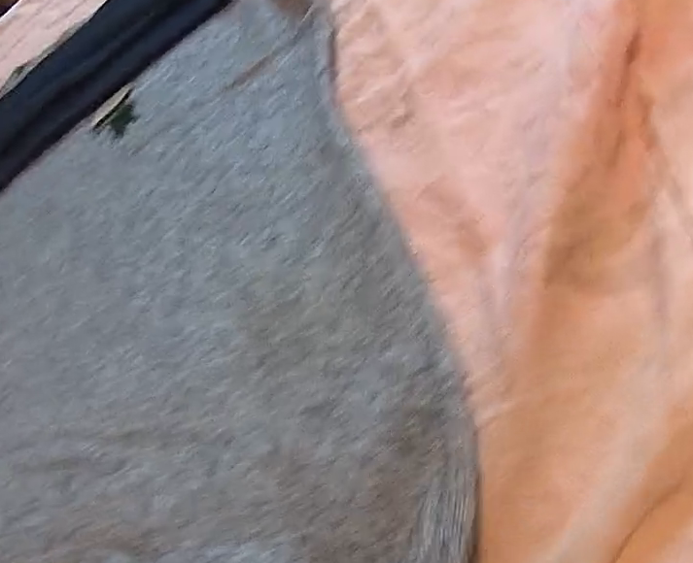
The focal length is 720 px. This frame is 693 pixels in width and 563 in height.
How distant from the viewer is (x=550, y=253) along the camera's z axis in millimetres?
170

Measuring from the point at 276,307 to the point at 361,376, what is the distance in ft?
0.151

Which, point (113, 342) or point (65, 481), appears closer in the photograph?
point (65, 481)

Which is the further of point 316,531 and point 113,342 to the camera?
point 113,342

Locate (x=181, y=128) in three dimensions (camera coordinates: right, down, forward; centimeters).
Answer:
(-7.4, -7.2, 32.5)

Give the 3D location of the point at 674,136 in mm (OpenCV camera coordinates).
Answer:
(85, -40, 173)

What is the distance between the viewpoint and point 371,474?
16.6 cm

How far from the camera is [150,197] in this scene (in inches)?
12.07

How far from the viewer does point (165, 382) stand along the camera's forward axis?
230mm

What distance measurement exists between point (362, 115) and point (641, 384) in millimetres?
143

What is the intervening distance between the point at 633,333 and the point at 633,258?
0.020 metres

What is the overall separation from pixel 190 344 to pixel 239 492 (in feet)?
0.210

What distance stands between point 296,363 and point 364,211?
5.0cm

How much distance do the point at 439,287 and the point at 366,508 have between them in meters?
0.061

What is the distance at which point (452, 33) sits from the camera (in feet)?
0.806

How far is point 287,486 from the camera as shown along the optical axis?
0.586 ft

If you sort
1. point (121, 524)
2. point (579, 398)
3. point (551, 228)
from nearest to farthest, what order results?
point (579, 398) < point (551, 228) < point (121, 524)

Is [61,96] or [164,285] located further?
[61,96]

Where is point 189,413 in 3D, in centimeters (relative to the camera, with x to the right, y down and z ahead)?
(-4.8, 4.0, 21.5)

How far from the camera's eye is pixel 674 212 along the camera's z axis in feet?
0.532

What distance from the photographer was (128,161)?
34.0 centimetres

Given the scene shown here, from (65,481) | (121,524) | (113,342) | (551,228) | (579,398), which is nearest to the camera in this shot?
(579,398)

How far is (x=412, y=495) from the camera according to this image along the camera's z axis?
0.513 feet
